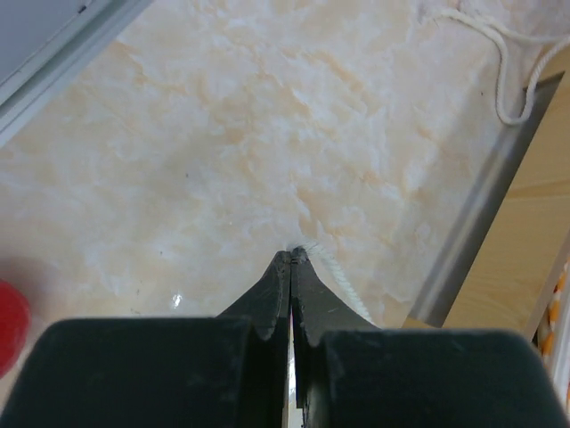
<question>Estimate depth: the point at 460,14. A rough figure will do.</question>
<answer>roughly 34 centimetres</answer>
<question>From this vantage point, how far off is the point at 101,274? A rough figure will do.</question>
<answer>roughly 25 centimetres</answer>
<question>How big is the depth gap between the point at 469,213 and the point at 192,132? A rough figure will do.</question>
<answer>roughly 7 centimetres</answer>
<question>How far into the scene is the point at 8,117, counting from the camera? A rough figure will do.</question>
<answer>roughly 25 centimetres</answer>
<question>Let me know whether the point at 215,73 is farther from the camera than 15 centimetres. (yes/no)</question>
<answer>yes</answer>
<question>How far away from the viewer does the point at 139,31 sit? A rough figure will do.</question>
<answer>roughly 27 centimetres</answer>
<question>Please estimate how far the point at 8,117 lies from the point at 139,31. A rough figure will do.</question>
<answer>roughly 11 centimetres</answer>
